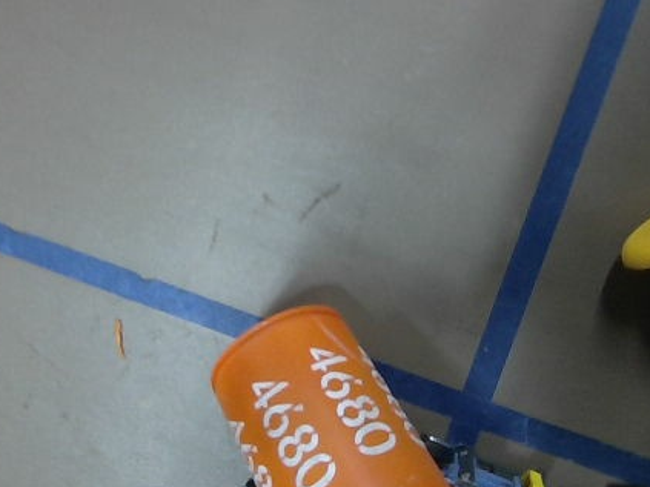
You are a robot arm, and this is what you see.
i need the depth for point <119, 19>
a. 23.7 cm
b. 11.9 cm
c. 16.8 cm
a
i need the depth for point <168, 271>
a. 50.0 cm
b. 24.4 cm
b
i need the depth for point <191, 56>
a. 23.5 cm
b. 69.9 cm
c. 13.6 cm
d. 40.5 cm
a
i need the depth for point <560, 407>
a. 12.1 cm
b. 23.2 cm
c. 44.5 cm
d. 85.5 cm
b
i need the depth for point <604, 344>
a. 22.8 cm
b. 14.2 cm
a
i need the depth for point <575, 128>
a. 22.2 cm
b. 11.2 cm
a
